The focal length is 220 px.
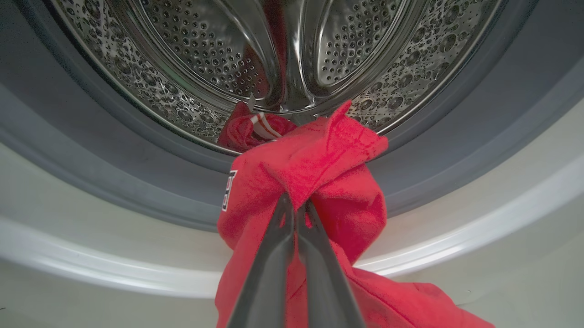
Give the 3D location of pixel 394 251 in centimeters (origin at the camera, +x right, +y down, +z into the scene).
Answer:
(9.0, 6.8, 19.6)

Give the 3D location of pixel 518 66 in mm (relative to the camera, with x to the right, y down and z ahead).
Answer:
(143, -69, 133)

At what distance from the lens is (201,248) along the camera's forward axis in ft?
0.52

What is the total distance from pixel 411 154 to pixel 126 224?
0.20m

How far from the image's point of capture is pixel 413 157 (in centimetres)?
16.6

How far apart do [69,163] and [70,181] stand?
0.46 inches

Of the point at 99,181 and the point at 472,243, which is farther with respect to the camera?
the point at 472,243

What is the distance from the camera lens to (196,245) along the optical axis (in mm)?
156

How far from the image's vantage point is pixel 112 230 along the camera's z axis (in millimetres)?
137

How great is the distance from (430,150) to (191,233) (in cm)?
18.0

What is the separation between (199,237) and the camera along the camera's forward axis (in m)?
0.15

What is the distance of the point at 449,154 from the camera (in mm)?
153

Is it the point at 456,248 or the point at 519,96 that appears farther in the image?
the point at 456,248

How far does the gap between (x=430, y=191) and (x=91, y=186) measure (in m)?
0.20

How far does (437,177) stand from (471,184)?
0.81 inches

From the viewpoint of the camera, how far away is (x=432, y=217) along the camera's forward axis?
0.538 ft

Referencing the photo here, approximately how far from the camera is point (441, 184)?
0.14m

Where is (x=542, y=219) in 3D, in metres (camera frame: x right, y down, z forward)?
(0.192, 0.034, 0.163)

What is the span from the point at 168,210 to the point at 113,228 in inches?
1.46

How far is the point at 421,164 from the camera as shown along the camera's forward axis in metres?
0.16
